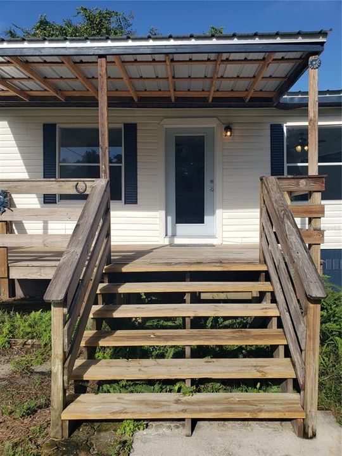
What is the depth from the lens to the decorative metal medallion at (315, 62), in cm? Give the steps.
Edge pixels: (314, 55), (314, 69)
Real size parallel to the image plane ≈ 17.1 cm
Size in the image = 69 - 55 = 14 px
Focal length ≈ 330 px
Depth = focal length × real size / size in the image = 330 × 17.1 / 14 = 403.1 cm
